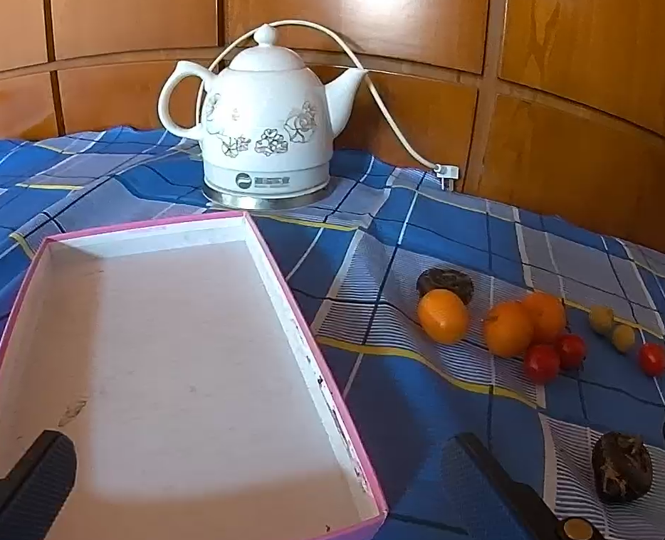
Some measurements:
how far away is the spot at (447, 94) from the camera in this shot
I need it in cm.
around 54.9cm
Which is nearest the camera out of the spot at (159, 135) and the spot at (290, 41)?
the spot at (290, 41)
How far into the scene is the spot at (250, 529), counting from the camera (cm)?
around 16.9cm
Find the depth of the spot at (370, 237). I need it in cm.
around 41.0cm
